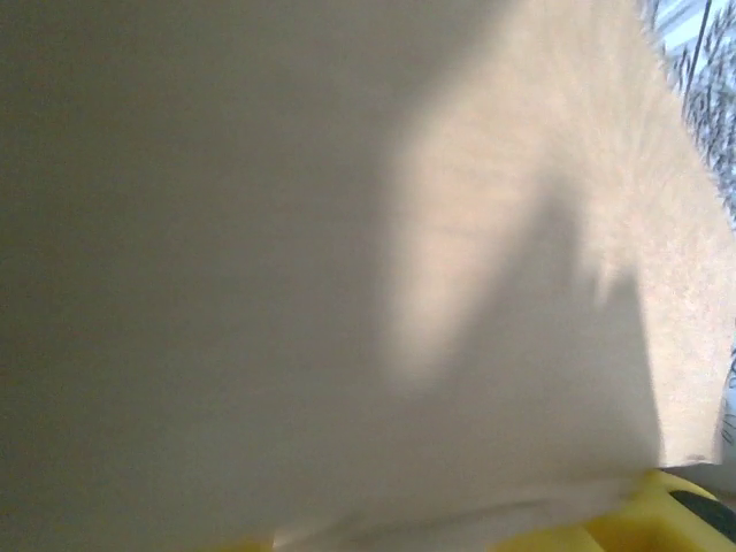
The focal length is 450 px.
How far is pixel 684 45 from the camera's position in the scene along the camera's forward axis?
106mm

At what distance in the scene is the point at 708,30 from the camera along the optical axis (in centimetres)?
10.3

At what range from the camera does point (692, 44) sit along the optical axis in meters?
0.105

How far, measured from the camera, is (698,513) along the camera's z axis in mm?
58
